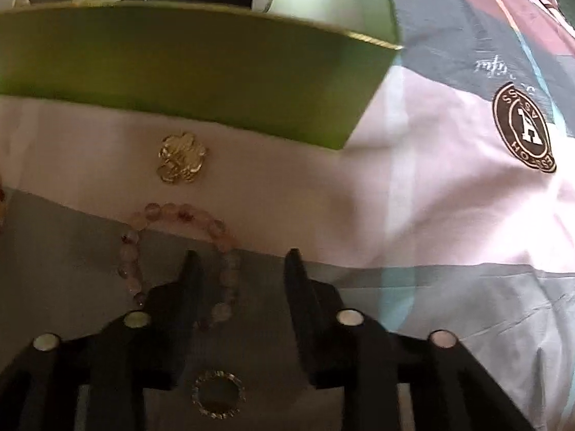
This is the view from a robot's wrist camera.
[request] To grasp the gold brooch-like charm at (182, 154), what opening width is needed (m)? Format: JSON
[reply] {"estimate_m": 0.021}
